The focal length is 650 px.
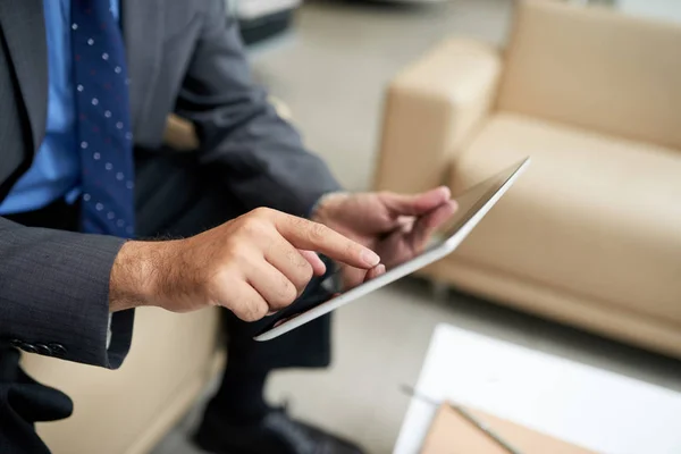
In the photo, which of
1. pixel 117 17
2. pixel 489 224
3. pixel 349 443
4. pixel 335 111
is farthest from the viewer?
pixel 335 111

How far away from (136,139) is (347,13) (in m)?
3.29

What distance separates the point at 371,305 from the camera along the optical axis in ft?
5.24

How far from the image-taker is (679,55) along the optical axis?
1.61 m

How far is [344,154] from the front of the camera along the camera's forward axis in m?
2.31

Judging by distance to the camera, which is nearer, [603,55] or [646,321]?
[646,321]

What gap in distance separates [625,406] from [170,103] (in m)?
0.81

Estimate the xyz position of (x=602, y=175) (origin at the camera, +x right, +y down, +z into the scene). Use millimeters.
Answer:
(579, -114, 1432)

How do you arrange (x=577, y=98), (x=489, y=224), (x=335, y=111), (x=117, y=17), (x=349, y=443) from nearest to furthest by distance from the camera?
1. (x=117, y=17)
2. (x=349, y=443)
3. (x=489, y=224)
4. (x=577, y=98)
5. (x=335, y=111)

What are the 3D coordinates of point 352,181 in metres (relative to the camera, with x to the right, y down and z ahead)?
(0.04, -0.15, 2.12)

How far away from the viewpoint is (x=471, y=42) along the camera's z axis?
180cm

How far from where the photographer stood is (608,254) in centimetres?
136

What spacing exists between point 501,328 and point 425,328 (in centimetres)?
19

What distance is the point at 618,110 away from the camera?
1671mm

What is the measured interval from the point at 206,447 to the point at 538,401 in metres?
0.62

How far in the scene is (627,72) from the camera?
1649 millimetres

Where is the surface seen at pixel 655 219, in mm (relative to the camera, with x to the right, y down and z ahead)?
(641, -15, 1315)

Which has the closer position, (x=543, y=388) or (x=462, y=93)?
(x=543, y=388)

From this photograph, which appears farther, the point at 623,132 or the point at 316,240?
the point at 623,132

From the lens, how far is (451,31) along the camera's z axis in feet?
12.9

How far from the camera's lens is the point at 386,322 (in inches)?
60.8

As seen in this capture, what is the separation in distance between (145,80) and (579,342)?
3.77ft

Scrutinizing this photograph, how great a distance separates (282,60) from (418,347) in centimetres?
206
